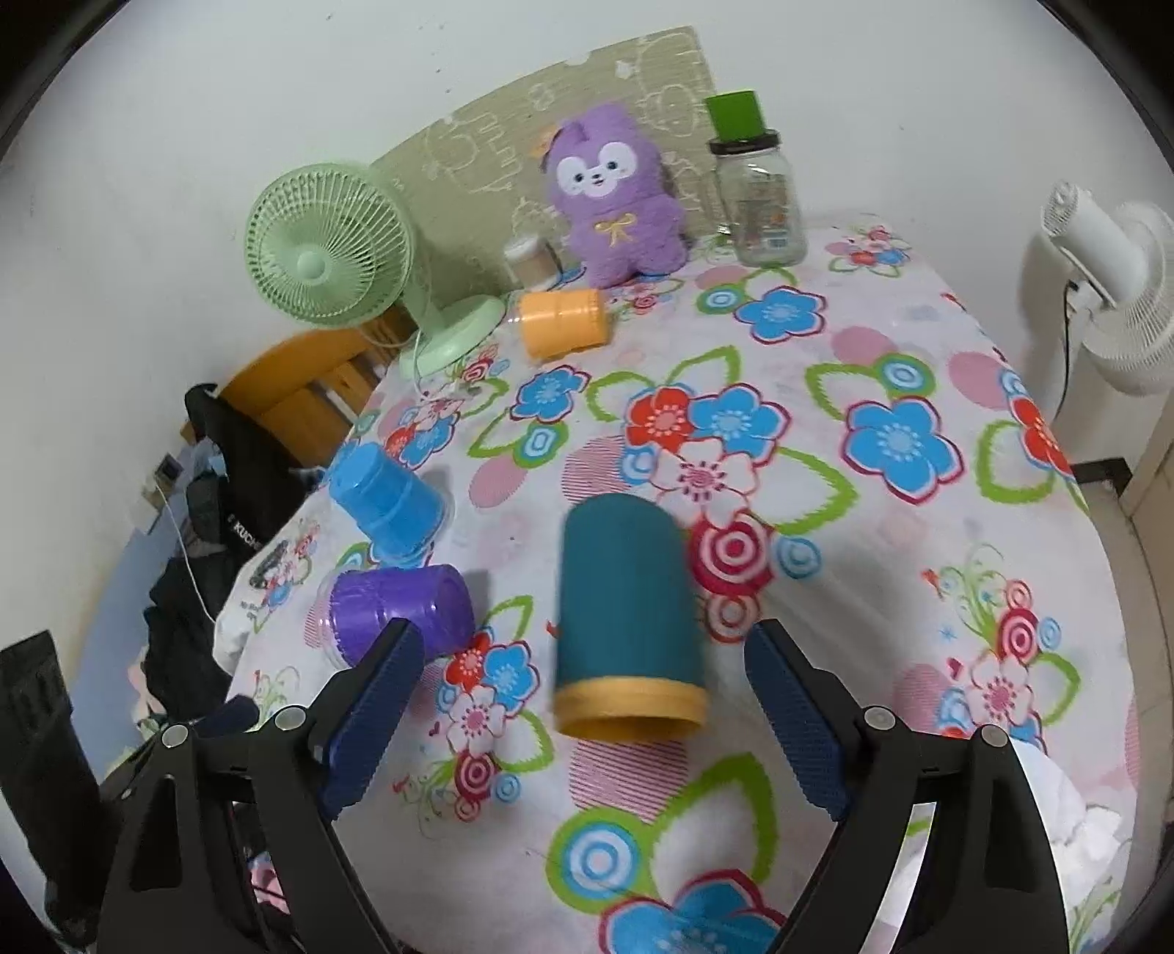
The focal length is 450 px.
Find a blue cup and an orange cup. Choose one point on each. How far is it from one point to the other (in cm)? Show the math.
Blue cup: pixel (389, 501), depth ≈ 30.7 cm
Orange cup: pixel (560, 323), depth ≈ 38.7 cm
Difference in the image plane ≈ 20.1 cm
Depth difference = 38.7 - 30.7 = 8.0 cm
Total distance = √(difference in the image plane² + depth difference²) = √(20.1² + 8.0²) = 21.6 cm
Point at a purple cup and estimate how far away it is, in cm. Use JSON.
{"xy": [430, 597], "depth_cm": 23.5}
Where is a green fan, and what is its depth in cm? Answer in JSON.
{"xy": [332, 249], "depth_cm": 37.0}
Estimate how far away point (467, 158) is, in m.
0.456
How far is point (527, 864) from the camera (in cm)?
17.0
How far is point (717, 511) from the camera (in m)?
0.253
